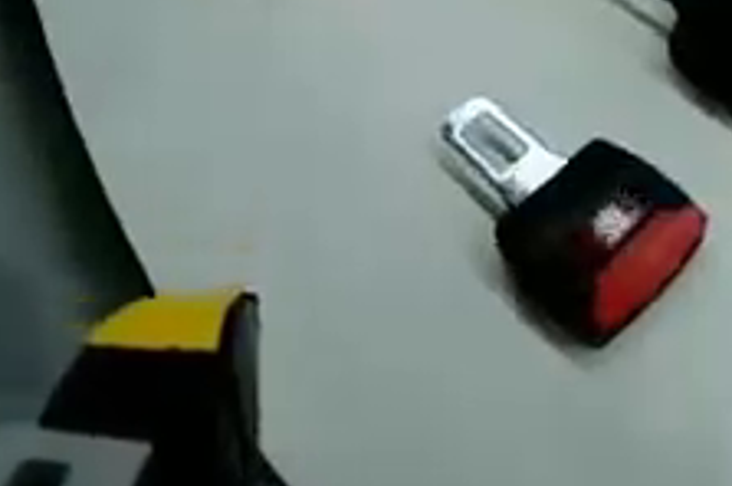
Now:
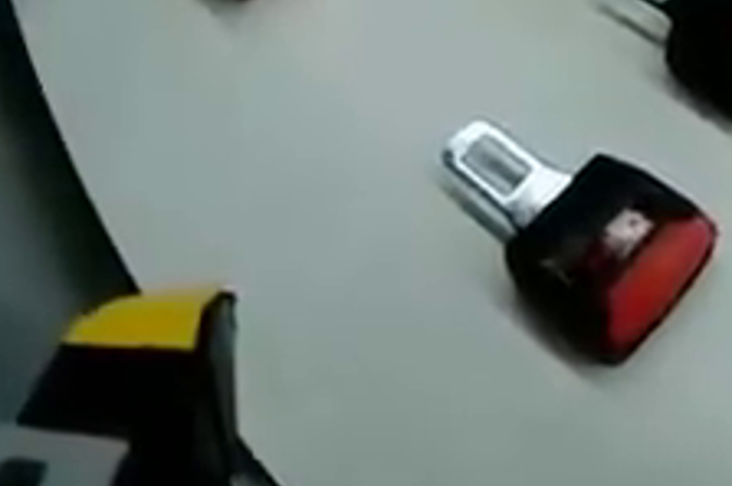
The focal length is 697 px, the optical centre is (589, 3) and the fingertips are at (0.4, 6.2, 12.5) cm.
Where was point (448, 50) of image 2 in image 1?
[456, 26]
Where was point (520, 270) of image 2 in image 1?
[510, 248]
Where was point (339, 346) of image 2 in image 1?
[335, 312]
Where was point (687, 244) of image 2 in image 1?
[677, 233]
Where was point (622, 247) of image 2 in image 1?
[612, 232]
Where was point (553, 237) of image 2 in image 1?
[545, 217]
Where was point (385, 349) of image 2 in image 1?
[379, 318]
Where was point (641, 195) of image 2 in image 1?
[635, 181]
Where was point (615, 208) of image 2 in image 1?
[608, 193]
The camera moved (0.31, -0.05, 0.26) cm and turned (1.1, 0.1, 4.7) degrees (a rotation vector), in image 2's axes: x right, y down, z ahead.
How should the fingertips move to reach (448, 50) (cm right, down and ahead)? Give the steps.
In image 1: (456, 26)
Lens distortion: small
With the camera's turn undone = (456, 26) rotated by (-1.1, -0.1, -4.7) degrees = (457, 50)
Disparity in x = 457 − 448 = 9 px, too small to triangulate
Depth ≈ 26.4 cm
Right of the camera ≈ -5.5 cm
Down from the camera ≈ 1.8 cm
Offset = (right, down, depth) − fingertips = (-5.5, 1.8, 26.4) − (0.4, 6.2, 12.5) = (-5.9, -4.4, 13.9) cm
Between the fingers? no
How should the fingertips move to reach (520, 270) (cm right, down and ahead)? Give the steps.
In image 1: (510, 248)
Lens distortion: too large to triangulate
Depth ≈ 18.6 cm
Right of the camera ≈ -2.0 cm
Down from the camera ≈ 7.6 cm
Offset = (right, down, depth) − fingertips = (-2.0, 7.6, 18.6) − (0.4, 6.2, 12.5) = (-2.4, 1.4, 6.1) cm
Between the fingers? no
